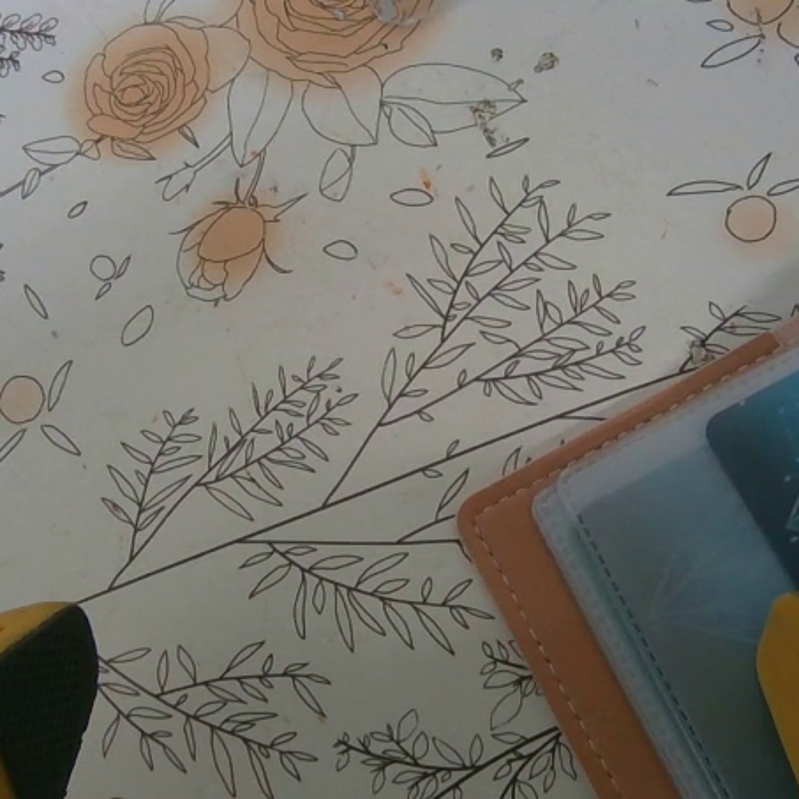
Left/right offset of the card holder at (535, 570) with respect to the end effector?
1.7 cm right
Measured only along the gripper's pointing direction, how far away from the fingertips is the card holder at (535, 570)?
1.6 cm
